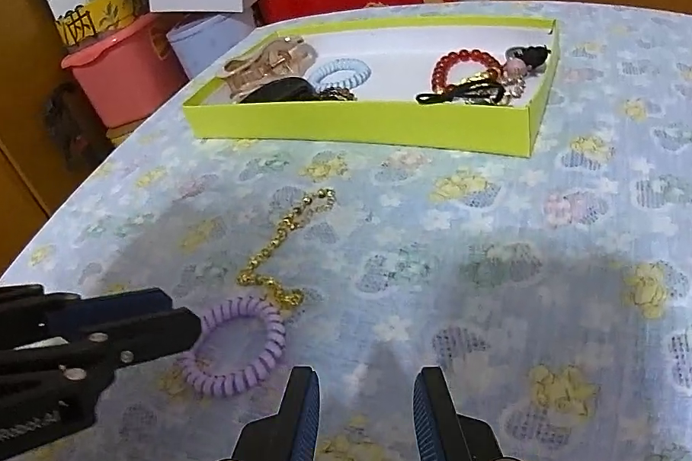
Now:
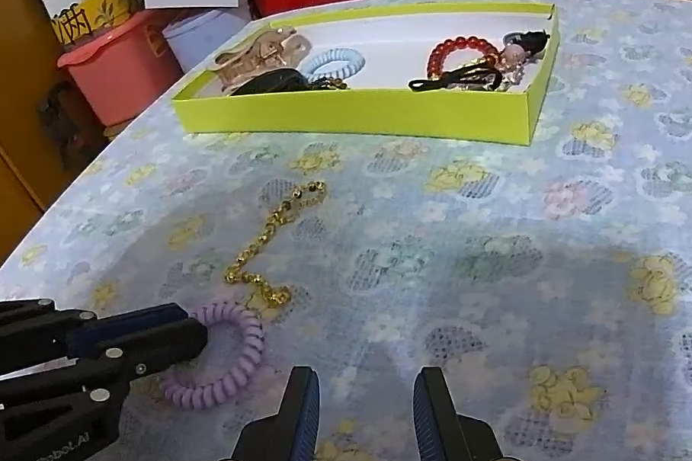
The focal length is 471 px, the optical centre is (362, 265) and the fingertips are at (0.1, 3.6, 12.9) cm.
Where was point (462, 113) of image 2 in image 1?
[466, 125]
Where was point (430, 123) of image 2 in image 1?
[434, 134]
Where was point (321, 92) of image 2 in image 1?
[330, 102]
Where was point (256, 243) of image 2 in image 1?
[268, 247]
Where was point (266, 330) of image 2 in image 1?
[285, 328]
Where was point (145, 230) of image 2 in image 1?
[156, 232]
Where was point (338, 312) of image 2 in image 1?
[349, 313]
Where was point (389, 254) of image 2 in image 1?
[397, 259]
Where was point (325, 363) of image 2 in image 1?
[337, 361]
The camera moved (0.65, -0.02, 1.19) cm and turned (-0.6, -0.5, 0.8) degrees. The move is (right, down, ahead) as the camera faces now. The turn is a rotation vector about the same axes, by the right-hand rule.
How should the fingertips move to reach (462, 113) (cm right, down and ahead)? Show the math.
Same point in image 1: (466, 125)
Lens distortion: small
Corrected for the turn = (466, 125) rotated by (0.6, 0.5, -0.8) degrees = (469, 118)
Parallax in x = 469 − 462 = 7 px, too small to triangulate
Depth by eye ≈ 24.3 cm
Right of the camera ≈ 5.5 cm
Down from the camera ≈ -8.2 cm
Offset = (right, down, depth) − fingertips = (5.5, -8.2, 24.3) − (0.1, 3.6, 12.9) = (5.4, -11.8, 11.4) cm
Is that point where the fingertips would close? no
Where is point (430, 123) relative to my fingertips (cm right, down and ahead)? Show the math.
Same point in image 1: (434, 134)
Lens distortion: small
Corrected for the turn = (434, 134) rotated by (0.6, 0.5, -0.8) degrees = (437, 127)
Parallax in x = 437 − 430 = 7 px, too small to triangulate
Depth by eye ≈ 25.7 cm
Right of the camera ≈ 3.8 cm
Down from the camera ≈ -8.1 cm
Offset = (right, down, depth) − fingertips = (3.8, -8.1, 25.7) − (0.1, 3.6, 12.9) = (3.7, -11.7, 12.8) cm
Is that point where the fingertips would close? no
